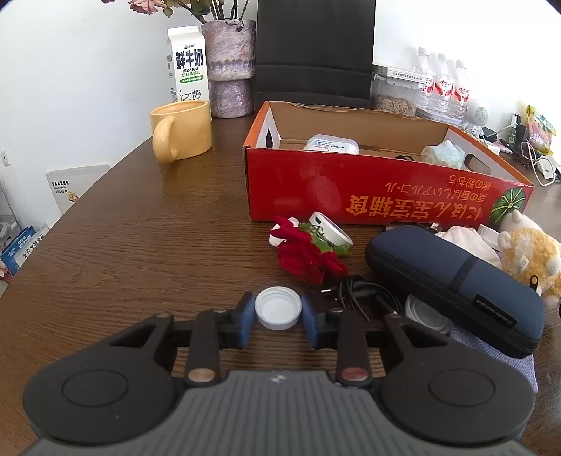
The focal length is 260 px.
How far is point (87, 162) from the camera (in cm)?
76.2
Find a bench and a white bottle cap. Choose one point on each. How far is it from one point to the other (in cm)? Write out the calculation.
Bench: pixel (140, 238), depth ~ 22.7 cm
White bottle cap: pixel (278, 307), depth ~ 15.3 cm
Difference across the image ~ 13.9 cm
Depth difference = 22.7 - 15.3 = 7.4 cm
Straight-line distance = sqrt(difference across the image**2 + depth difference**2) = sqrt(13.9**2 + 7.4**2) = 15.7 cm
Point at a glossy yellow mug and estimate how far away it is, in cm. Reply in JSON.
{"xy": [183, 131], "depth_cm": 34.2}
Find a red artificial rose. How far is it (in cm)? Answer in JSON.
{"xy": [305, 258], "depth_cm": 16.1}
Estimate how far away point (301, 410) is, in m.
0.047
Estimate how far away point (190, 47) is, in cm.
41.5
